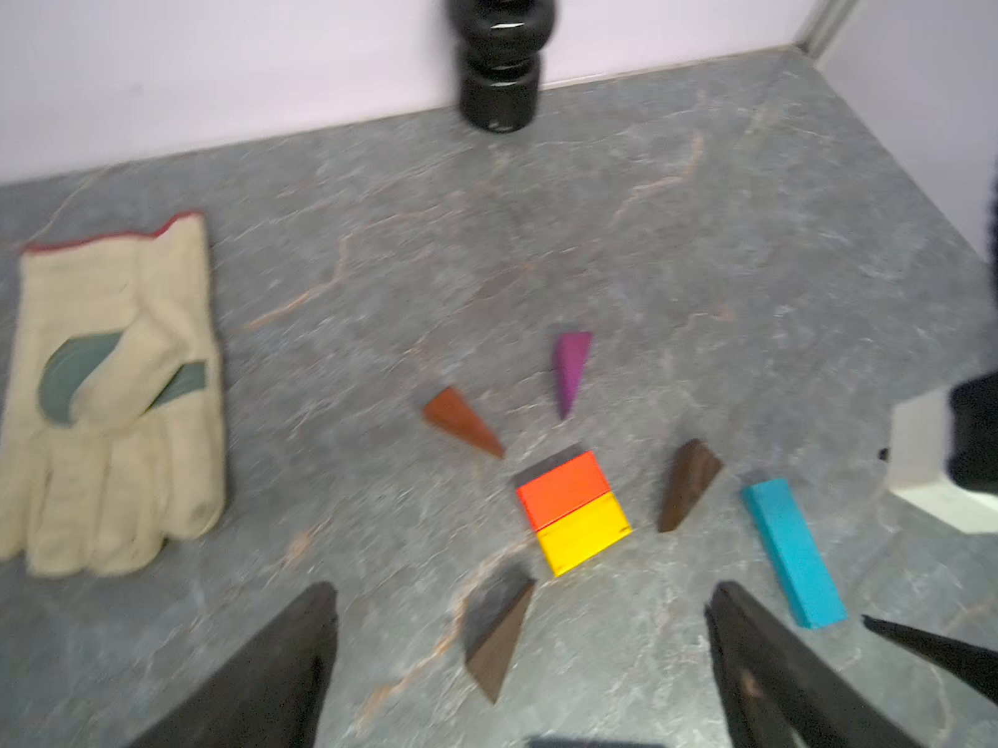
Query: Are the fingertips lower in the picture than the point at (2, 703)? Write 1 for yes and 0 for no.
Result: 0
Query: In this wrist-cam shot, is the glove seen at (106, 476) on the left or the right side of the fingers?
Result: Left
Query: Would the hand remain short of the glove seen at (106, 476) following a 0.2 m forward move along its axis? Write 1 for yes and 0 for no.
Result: 0
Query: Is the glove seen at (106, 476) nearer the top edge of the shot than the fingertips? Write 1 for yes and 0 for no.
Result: 1
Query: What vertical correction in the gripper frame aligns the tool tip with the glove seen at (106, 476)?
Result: 0.094 m down
